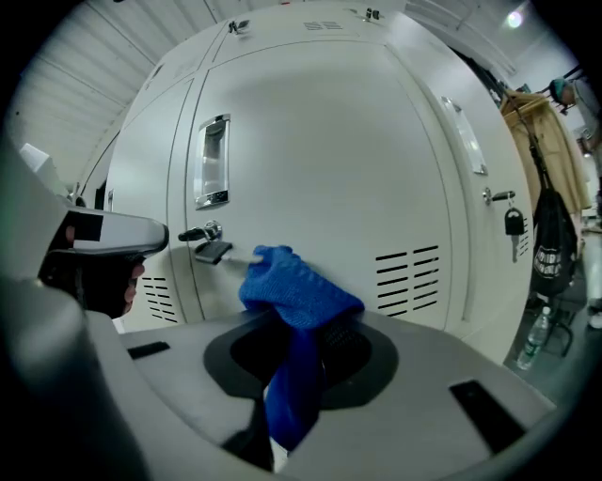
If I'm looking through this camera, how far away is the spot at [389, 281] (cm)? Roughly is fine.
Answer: ~11 cm
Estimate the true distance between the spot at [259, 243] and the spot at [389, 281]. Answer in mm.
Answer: ~115 mm
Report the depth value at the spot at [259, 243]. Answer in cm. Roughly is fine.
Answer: ~11 cm
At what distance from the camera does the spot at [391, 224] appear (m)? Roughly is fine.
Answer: ~0.11 m
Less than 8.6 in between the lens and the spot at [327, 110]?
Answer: yep
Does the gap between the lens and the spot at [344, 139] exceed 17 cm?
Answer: nope
